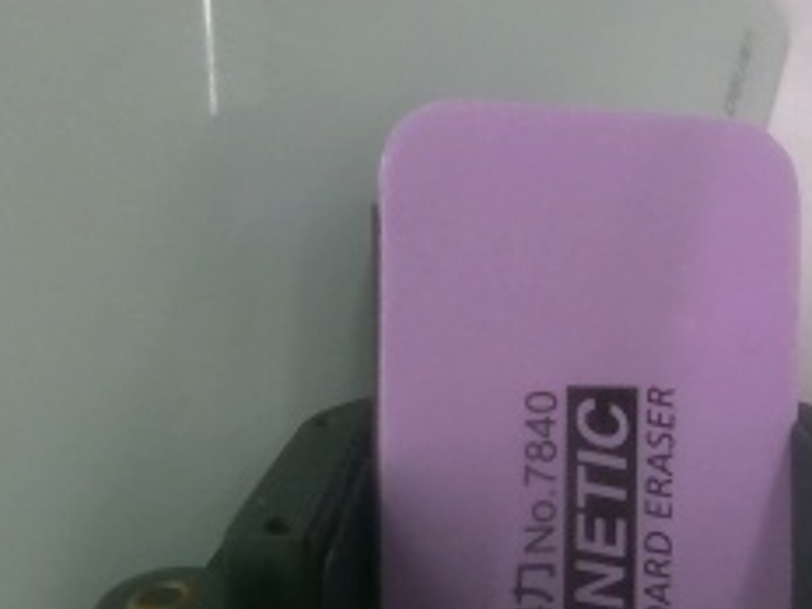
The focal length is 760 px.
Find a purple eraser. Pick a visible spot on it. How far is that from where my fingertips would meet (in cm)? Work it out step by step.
Where the fingertips would meet: at (565, 460), depth ≈ 11.4 cm
Purple eraser: at (589, 229), depth ≈ 8.1 cm
Forward = object depth - fingertip depth = 8.1 - 11.4 = -3.3 cm
Right of the fingertips ≈ 0.0 cm
Down from the fingertips ≈ -2.7 cm
Distance = sqrt(forward^2 + right^2 + down^2) = sqrt((-3.3)^2 + 0.0^2 + (-2.7)^2) = 4.3 cm
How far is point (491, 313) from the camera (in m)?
0.08
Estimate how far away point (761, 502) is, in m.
0.08
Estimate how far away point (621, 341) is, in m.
0.08
